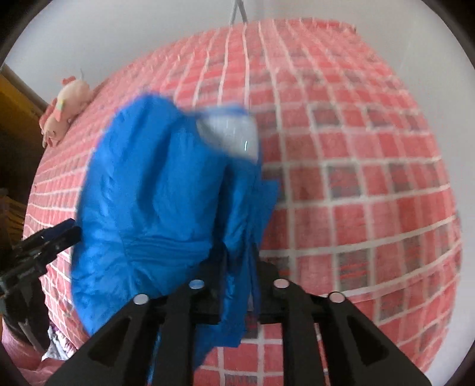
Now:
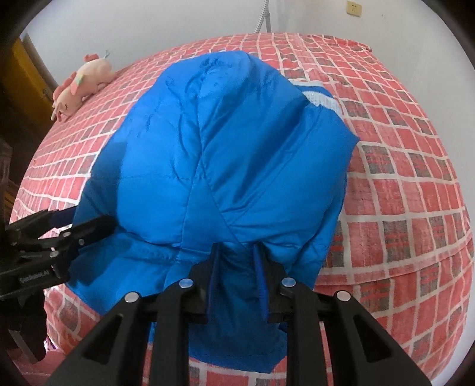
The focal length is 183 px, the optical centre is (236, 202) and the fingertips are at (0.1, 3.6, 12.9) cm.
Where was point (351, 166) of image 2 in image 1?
[309, 193]
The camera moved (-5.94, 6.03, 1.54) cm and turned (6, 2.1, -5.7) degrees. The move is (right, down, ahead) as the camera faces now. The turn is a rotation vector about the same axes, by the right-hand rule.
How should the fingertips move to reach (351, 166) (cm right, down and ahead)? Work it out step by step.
Same point in image 1: (309, 193)
Lens distortion: too large to triangulate
Depth ≈ 17.9 cm
Right of the camera ≈ 13.2 cm
Down from the camera ≈ -4.1 cm
From the fingertips = (right, down, depth) - fingertips = (13.2, -4.1, 17.9) - (0.1, 3.6, 12.9) = (13.1, -7.7, 5.0) cm
Between the fingers? no
